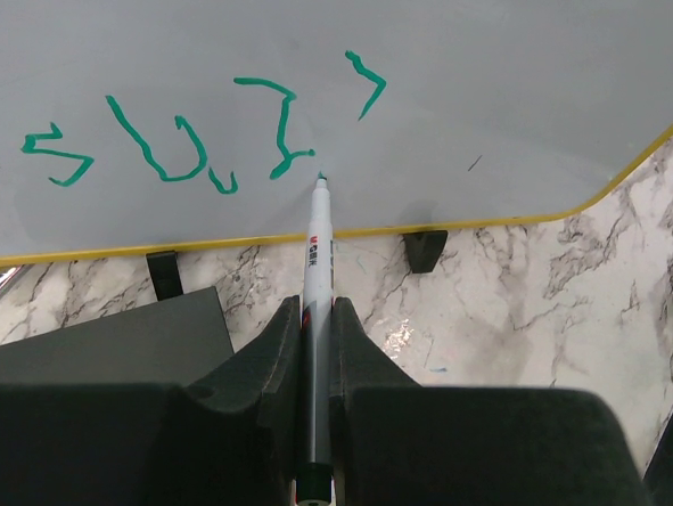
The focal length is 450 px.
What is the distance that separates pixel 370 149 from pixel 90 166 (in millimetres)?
109

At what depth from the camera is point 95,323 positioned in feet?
0.662

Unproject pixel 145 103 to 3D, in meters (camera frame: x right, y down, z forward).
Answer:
(-0.063, -0.049, 0.145)

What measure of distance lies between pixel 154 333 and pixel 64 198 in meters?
0.070

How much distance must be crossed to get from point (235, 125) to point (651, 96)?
0.180 meters

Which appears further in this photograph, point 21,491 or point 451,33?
point 451,33

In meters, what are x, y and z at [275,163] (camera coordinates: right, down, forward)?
(-0.025, -0.037, 0.183)

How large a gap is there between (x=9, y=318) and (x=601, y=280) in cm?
35.0

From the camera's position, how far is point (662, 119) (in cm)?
20.8

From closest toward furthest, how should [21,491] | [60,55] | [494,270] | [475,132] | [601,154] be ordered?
[21,491] → [60,55] → [475,132] → [601,154] → [494,270]

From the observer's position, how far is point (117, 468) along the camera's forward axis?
3.1cm

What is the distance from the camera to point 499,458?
3.2cm

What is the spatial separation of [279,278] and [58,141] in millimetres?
128

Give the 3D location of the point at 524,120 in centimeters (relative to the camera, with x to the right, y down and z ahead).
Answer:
(8.1, -5.7, 18.9)

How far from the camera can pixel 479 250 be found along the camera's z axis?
0.283 m

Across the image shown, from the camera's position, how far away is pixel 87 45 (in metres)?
0.124

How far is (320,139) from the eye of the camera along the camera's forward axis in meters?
0.176

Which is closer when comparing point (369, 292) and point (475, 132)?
point (475, 132)

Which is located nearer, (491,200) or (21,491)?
(21,491)

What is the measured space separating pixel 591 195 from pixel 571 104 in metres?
0.092

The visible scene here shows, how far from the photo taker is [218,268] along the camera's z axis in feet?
0.802

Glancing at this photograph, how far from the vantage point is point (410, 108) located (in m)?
0.171

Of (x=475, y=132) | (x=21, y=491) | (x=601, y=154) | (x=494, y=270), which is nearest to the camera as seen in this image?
(x=21, y=491)
